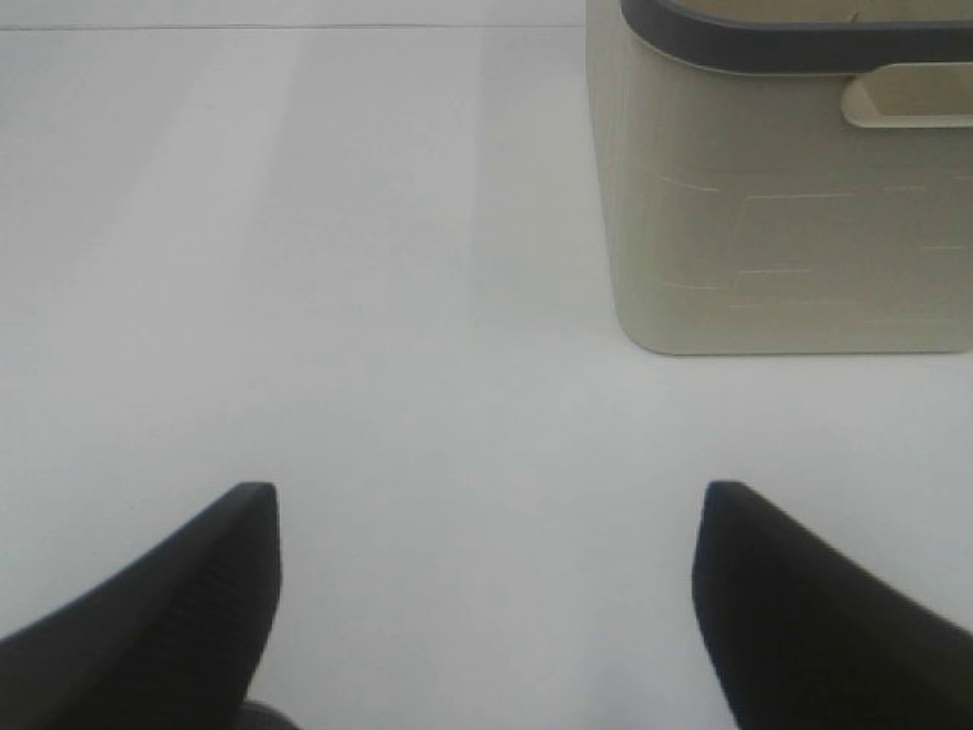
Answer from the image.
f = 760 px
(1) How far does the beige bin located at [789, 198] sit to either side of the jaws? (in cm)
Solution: 12.7 cm right
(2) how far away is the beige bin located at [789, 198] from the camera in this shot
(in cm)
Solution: 30.9 cm
